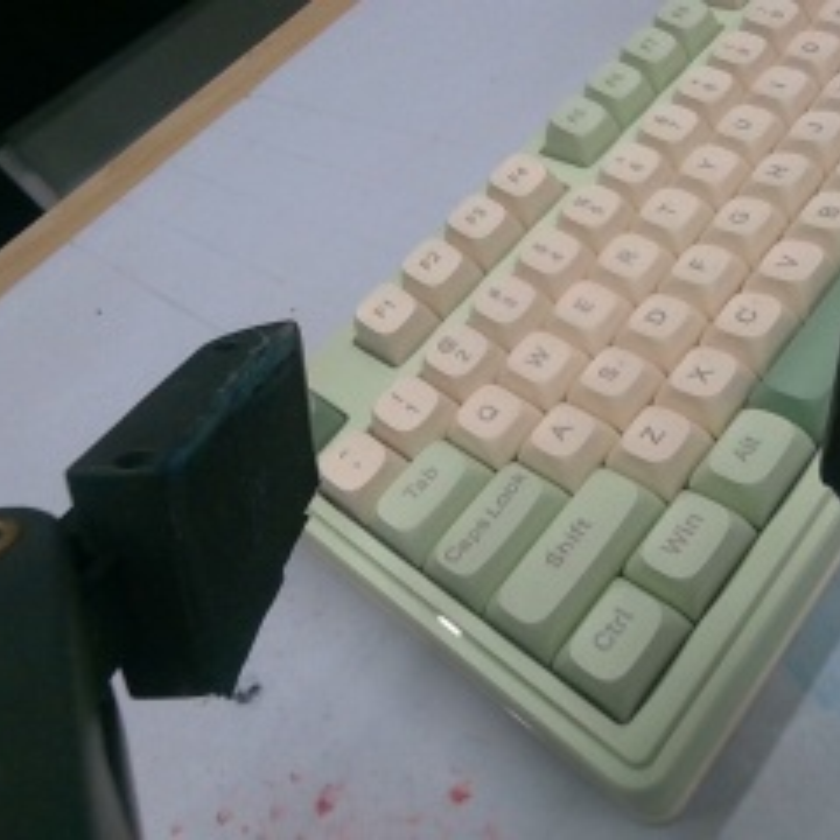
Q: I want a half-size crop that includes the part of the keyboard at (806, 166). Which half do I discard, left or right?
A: Left
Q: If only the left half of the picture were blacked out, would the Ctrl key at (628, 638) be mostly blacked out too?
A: No
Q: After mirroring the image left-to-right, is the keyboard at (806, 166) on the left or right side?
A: Left
